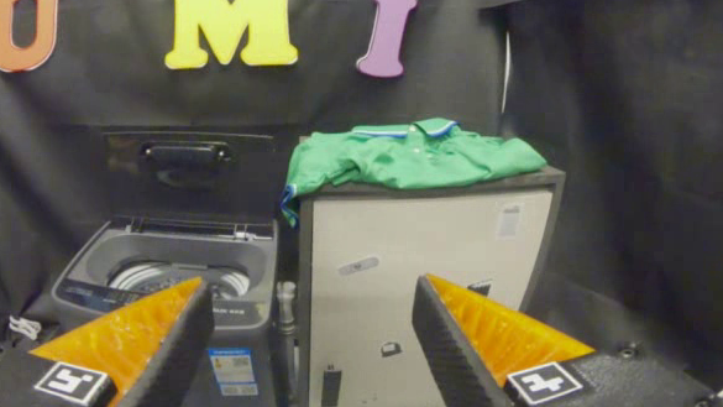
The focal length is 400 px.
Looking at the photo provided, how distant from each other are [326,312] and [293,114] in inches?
26.32

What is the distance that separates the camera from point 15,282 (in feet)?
3.229

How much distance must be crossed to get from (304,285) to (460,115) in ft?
2.605

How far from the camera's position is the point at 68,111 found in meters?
0.870

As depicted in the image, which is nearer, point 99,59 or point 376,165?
point 376,165

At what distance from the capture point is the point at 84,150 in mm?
931

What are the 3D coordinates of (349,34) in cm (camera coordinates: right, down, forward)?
(-2.7, -52.4, 99.2)

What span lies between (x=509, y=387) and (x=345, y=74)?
1.063m

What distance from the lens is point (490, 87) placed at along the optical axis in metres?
1.091

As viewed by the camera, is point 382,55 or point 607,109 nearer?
point 607,109

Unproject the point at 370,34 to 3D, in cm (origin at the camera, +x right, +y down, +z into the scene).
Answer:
(3.2, -52.9, 100.5)

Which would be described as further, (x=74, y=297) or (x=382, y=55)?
(x=382, y=55)

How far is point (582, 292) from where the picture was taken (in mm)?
930

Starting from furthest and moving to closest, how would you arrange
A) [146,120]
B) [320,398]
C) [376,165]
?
1. [146,120]
2. [320,398]
3. [376,165]

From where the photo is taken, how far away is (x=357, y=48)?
1015 mm

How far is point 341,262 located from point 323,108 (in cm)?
65.2

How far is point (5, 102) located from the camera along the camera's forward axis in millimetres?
784

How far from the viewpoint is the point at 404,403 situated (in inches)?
29.70

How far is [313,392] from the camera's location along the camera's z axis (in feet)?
2.250

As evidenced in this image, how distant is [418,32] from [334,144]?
2.195 feet

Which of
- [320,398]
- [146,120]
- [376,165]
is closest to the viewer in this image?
[376,165]

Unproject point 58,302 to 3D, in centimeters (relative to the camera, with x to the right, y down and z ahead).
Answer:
(-47.0, 21.8, 48.7)

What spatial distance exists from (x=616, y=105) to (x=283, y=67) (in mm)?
847
